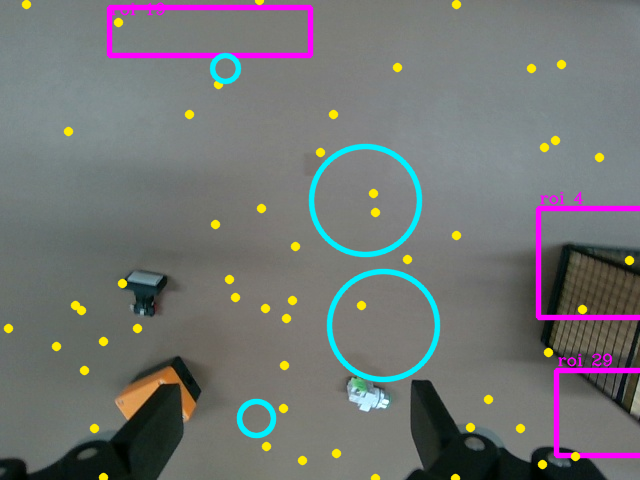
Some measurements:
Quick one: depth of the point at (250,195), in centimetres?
52.3 cm
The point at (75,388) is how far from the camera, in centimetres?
58.8 cm
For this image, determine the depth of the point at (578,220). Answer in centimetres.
54.0 cm
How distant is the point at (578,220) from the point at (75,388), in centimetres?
78.2 cm
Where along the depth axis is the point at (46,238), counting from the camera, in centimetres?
53.3 cm
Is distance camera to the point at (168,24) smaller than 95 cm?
yes
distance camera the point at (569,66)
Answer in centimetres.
49.2 cm
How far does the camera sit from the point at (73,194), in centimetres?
51.9 cm
